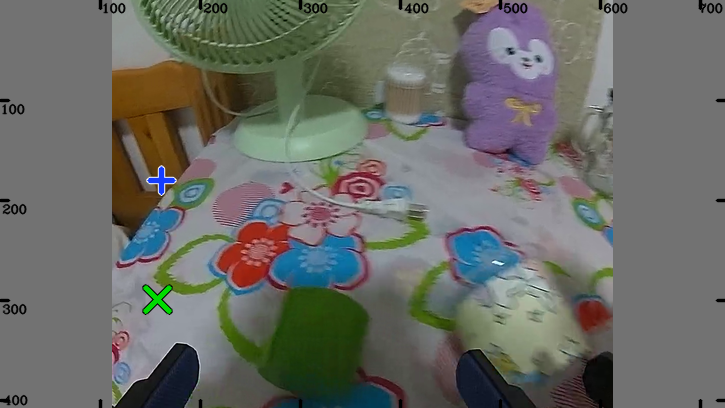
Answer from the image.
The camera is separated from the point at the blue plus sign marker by 55 cm.
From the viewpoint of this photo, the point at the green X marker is 19 cm away.
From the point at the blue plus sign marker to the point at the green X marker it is 46 cm.
